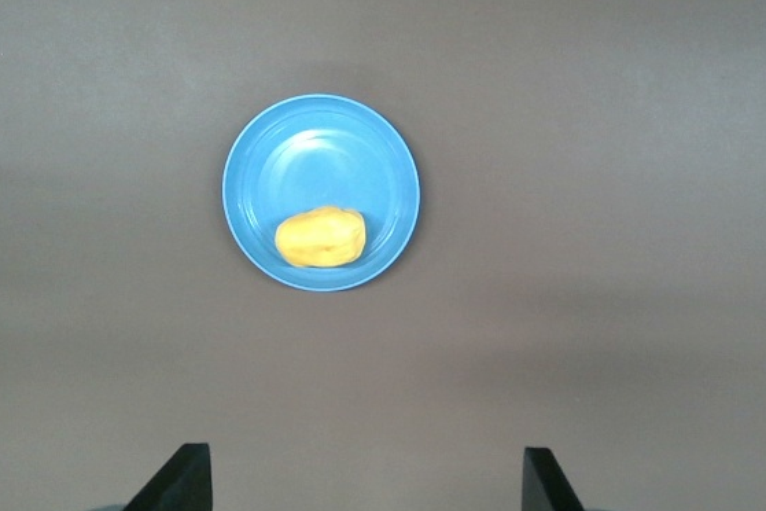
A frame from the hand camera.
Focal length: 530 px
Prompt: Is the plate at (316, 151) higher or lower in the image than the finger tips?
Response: higher

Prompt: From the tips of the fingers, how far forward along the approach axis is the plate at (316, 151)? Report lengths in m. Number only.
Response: 0.401

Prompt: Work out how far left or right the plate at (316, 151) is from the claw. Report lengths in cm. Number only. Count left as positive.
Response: 7.9

